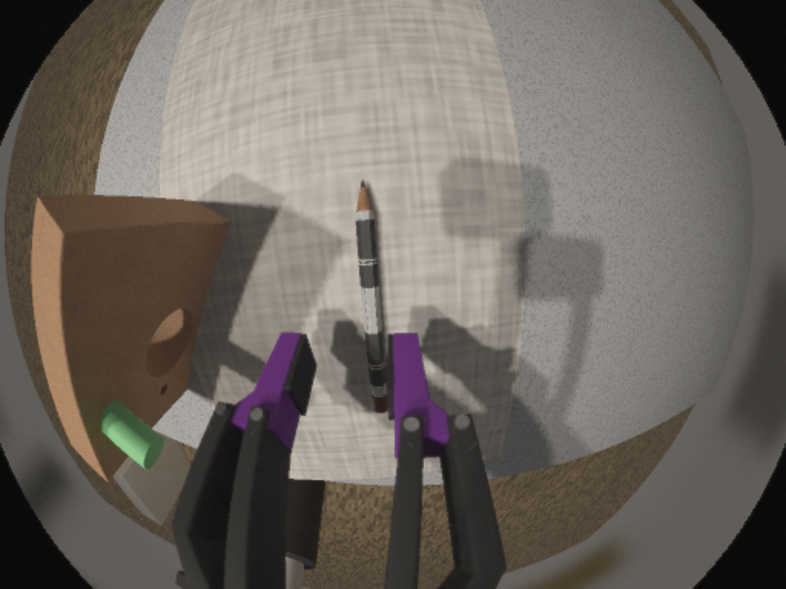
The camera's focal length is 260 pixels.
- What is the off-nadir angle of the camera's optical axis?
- 15°
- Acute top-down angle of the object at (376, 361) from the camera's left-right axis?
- 87°
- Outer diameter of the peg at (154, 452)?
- 2cm
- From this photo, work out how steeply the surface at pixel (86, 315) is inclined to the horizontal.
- 90°
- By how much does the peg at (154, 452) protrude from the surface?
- 3cm
